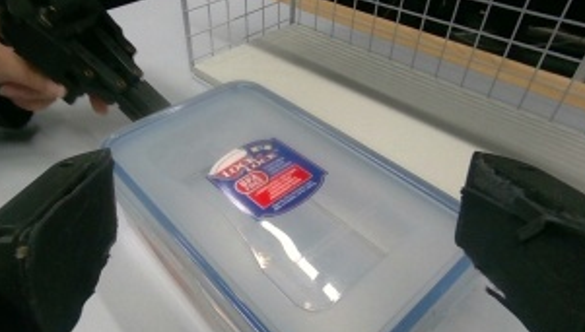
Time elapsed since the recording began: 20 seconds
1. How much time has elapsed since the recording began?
20 seconds have elapsed since the recording began.
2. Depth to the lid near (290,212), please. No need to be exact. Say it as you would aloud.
Twenty-one centimetres.
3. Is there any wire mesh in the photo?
Yes, in the background.
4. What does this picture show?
A clear plastic container with a blue-edged lid and a colourful label sits between black gripper jaws, with another black gripper and a hand at the upper left and a wire rack behind.
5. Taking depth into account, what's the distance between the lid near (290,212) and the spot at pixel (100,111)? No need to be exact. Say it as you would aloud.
Eighteen centimetres.
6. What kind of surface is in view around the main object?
It is a plain white or pale surface.
